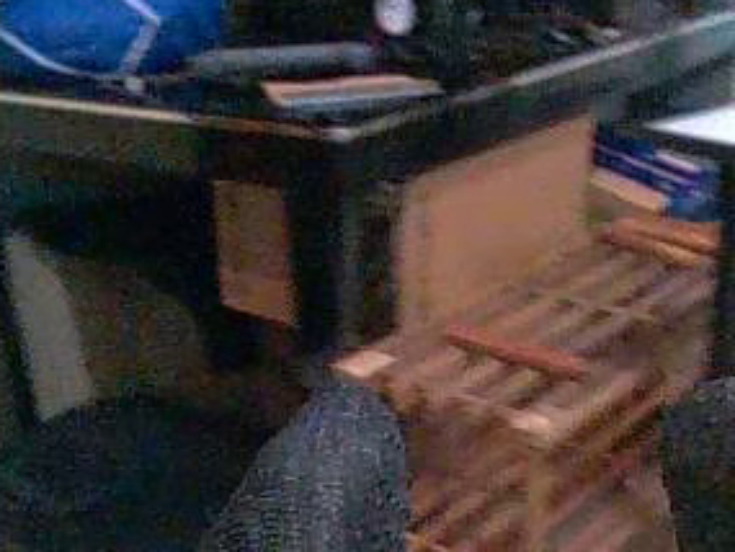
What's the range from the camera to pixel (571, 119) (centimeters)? 123.8
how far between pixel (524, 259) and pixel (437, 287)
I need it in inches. 6.7
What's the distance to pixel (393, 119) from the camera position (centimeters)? 98.8
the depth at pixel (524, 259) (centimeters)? 120.3
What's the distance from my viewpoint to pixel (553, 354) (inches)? 36.9
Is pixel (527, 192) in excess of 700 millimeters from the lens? Yes
